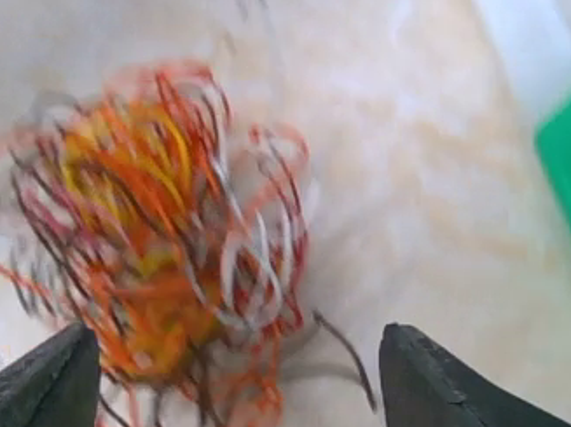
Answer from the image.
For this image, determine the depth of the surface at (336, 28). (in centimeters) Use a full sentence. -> Looking through the camera, the surface at (336, 28) is about 34.6 centimetres away.
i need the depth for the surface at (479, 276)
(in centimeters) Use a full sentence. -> The surface at (479, 276) has a depth from the camera of 27.3 centimetres.
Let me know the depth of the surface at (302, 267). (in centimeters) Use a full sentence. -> Along the camera's viewing axis, the surface at (302, 267) is 28.7 centimetres out.
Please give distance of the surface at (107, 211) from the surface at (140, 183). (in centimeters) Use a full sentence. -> The surface at (140, 183) lies at a distance from the surface at (107, 211) of about 1.4 centimetres.
